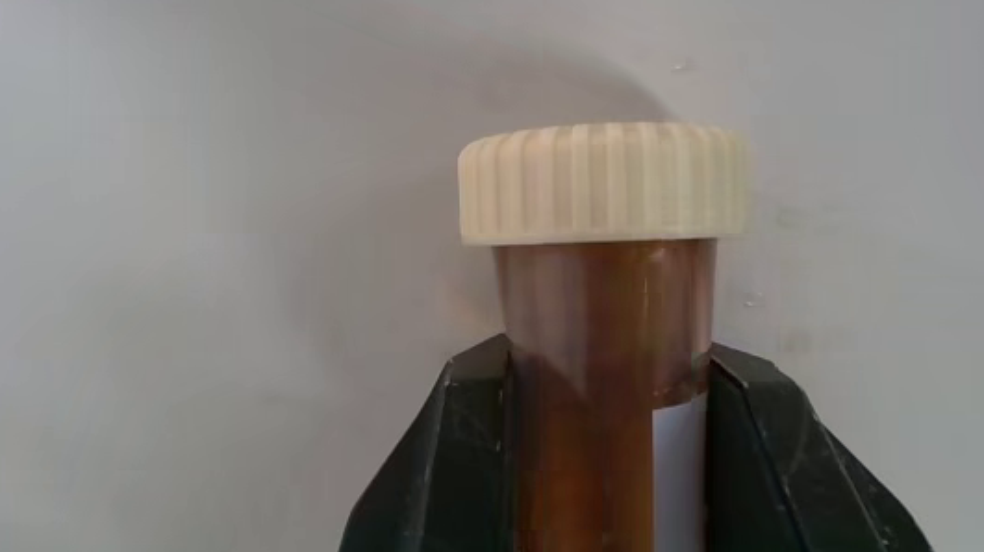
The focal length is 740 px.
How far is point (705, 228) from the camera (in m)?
0.075
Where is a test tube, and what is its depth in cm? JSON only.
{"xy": [603, 219], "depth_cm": 7.3}
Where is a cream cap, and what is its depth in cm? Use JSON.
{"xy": [640, 178], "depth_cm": 7.2}
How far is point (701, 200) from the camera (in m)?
0.075
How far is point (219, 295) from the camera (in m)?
0.103
